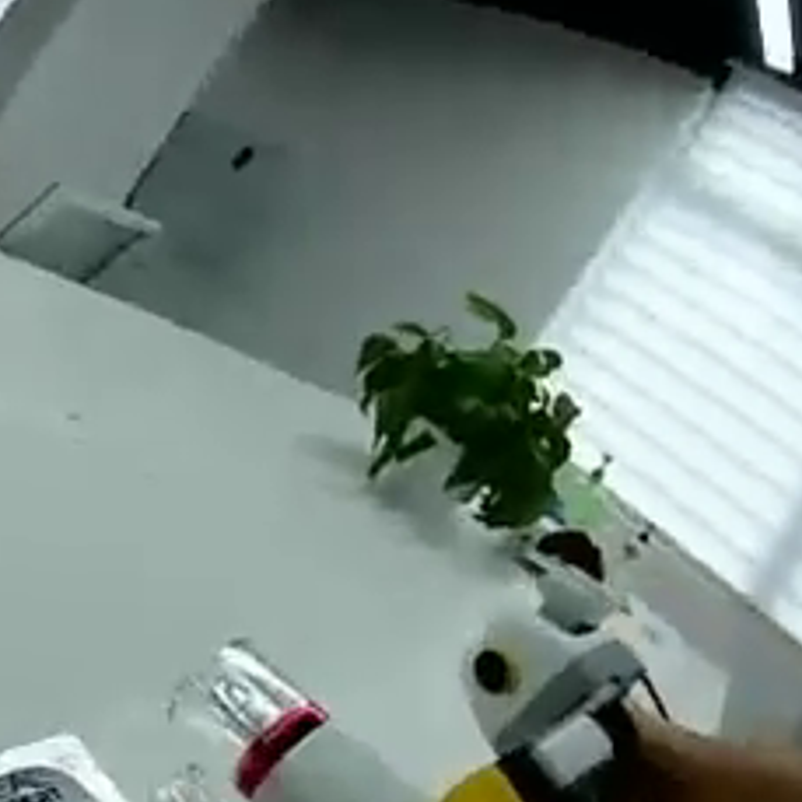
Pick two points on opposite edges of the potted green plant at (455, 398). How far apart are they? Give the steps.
Actual size ≈ 35.1 cm
Endpoints: (360, 360), (568, 443)
Size in pixels = √((568 - 360)² + (443 - 360)²) = 224 px
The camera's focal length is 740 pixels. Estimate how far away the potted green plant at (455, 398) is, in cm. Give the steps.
Depth = focal length · actual size / size in pixels = 740 · 35.1 / 224 = 116.0 cm
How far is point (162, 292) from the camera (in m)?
3.407
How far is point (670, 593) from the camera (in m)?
2.319
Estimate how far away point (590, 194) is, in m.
2.579
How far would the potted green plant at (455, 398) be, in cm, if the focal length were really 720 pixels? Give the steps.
Depth = focal length · actual size / size in pixels = 720 · 35.1 / 224 = 112.8 cm
